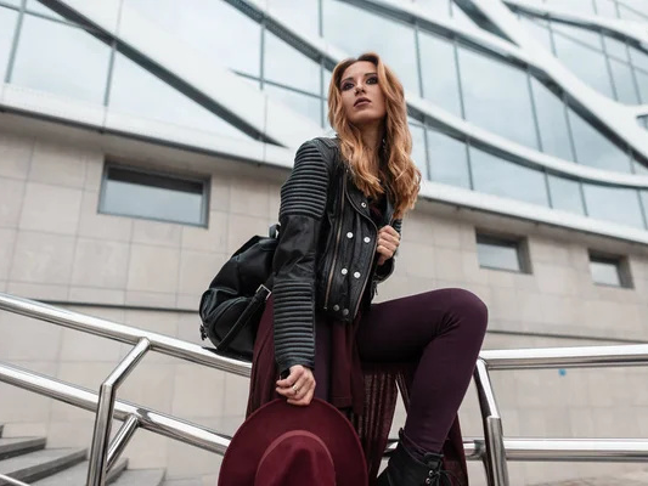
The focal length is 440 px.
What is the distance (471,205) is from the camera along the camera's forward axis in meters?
8.14

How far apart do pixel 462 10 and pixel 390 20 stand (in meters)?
2.65

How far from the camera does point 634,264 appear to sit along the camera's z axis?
10228 millimetres

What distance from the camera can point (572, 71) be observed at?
1148cm

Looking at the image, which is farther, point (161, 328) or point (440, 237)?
point (440, 237)

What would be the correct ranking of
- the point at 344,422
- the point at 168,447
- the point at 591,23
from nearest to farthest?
1. the point at 344,422
2. the point at 168,447
3. the point at 591,23

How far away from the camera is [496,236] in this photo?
9111mm

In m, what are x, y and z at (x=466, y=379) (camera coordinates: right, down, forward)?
(0.35, 0.34, 1.08)

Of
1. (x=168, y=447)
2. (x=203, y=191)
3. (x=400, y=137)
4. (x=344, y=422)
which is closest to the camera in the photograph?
(x=344, y=422)

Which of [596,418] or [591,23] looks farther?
[591,23]

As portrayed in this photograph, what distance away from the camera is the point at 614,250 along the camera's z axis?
399 inches

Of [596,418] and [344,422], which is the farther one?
[596,418]

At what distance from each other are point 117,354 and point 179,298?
1.02 m

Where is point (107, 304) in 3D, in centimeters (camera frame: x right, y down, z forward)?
(-280, 79, 567)

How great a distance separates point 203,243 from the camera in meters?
6.41

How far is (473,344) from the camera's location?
108 centimetres

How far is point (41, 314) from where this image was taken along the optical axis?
1.56m

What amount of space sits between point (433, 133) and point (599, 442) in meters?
8.19

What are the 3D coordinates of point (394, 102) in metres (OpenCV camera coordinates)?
(0.24, -0.47, 1.45)

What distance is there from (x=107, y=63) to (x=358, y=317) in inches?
266

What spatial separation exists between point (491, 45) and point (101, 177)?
9069 mm

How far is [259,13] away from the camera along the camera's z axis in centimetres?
783

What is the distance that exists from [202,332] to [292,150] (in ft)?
19.4
